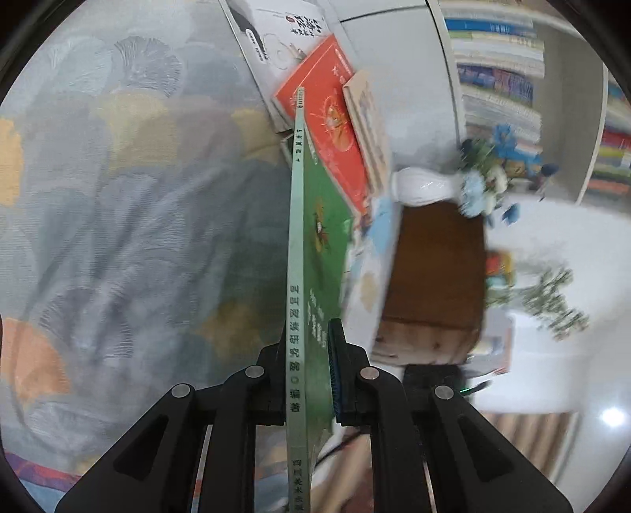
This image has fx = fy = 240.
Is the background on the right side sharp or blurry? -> Somewhat blurry
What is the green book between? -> The green book is between the two black gripper jaws.
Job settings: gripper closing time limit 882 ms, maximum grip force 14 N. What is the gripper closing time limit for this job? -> The gripper closing time limit is 882 ms.
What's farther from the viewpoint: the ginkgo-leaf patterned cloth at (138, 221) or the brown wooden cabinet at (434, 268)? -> The brown wooden cabinet
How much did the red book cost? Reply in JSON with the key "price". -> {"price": "can't tell from the photo"}
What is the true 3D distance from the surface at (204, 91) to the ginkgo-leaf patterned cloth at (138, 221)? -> About 8.9 centimetres
